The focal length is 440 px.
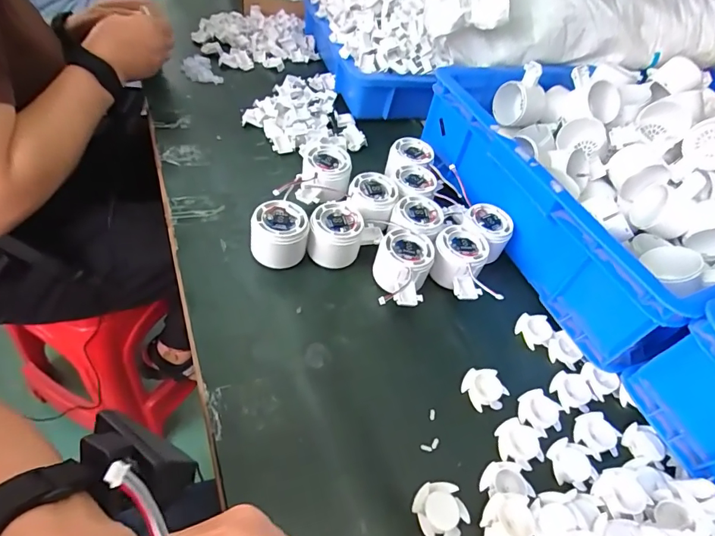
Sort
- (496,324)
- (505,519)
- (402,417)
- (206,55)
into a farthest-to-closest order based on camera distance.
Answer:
(206,55), (496,324), (402,417), (505,519)

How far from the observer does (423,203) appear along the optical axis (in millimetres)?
516

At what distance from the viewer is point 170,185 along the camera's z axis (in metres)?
0.533

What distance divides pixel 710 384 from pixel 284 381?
353mm

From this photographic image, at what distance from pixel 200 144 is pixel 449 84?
339 mm

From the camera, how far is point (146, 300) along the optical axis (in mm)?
701

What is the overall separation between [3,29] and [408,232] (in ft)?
1.528

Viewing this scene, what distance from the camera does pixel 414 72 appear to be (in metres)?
0.669

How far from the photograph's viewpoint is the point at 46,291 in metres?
0.623

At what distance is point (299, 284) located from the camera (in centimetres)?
47.3

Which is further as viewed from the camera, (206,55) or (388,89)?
(206,55)

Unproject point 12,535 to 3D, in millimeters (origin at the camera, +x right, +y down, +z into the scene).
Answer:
(-151, 118, 195)

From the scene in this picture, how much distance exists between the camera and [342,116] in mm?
679

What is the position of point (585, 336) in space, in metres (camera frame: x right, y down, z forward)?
(0.239, 0.072, 0.466)

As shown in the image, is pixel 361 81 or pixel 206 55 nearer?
pixel 361 81

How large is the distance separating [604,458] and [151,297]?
634 mm

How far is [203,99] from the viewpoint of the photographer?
66.3 cm

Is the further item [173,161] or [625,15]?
[625,15]

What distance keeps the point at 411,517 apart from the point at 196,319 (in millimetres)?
252

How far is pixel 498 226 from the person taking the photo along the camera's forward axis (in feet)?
1.697

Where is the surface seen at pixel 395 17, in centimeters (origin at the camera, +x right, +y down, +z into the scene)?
(5.8, -38.2, 67.6)

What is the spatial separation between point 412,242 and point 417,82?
304 millimetres

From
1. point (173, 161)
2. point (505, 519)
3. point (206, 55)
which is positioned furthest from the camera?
point (206, 55)
